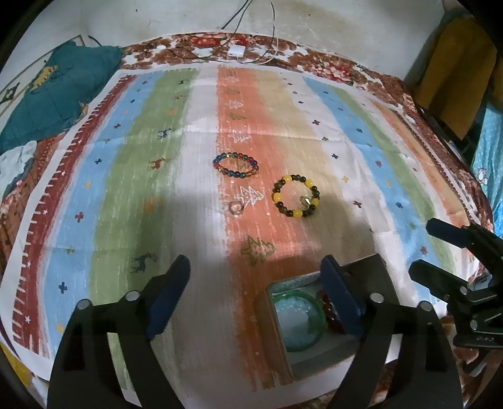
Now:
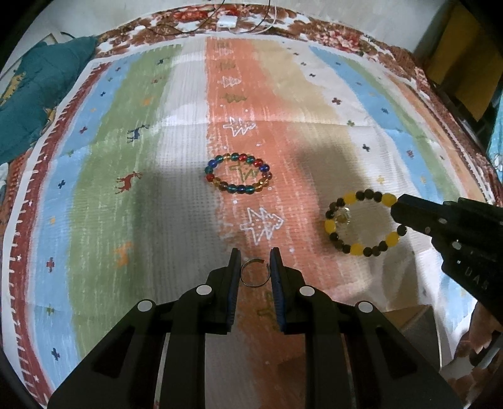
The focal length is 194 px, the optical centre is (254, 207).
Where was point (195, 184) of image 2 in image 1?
[206, 169]
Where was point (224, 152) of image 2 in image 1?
[227, 152]
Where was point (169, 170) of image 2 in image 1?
[189, 159]
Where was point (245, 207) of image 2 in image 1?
[239, 186]
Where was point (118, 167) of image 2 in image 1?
[150, 154]
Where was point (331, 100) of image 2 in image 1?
[311, 121]
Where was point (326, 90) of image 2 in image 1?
[309, 114]
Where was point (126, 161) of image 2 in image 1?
[156, 151]
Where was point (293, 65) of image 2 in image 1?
[285, 93]
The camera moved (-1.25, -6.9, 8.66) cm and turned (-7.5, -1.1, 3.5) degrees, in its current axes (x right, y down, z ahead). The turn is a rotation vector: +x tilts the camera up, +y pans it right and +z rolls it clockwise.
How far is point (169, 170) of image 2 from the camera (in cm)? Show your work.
Same point in image 1: (189, 159)
Lens distortion: too large to triangulate
Estimated depth ≈ 19.8 cm
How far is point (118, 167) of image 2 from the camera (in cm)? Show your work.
Same point in image 1: (150, 154)
Lens distortion: too large to triangulate
Estimated depth ≈ 19.1 cm
